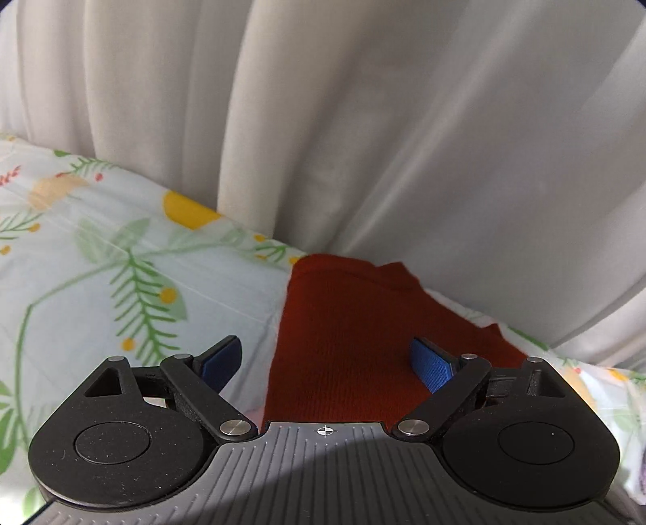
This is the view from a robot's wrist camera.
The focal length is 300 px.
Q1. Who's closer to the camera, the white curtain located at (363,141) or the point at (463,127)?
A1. The point at (463,127)

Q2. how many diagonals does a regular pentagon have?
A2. a regular pentagon has five diagonals.

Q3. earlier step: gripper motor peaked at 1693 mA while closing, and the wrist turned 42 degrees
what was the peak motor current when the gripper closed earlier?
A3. the gripper motor peaked at 1693 mA.

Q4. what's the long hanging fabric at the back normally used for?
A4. it's normally hung over a window to block light and give privacy.

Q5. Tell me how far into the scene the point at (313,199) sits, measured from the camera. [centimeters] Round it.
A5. 29 cm

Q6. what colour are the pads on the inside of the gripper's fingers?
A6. blue

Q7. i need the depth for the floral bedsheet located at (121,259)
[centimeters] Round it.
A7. 21 cm

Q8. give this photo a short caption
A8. gripper reaching toward folded cloth on a bed

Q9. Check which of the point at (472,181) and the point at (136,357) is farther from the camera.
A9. The point at (472,181)

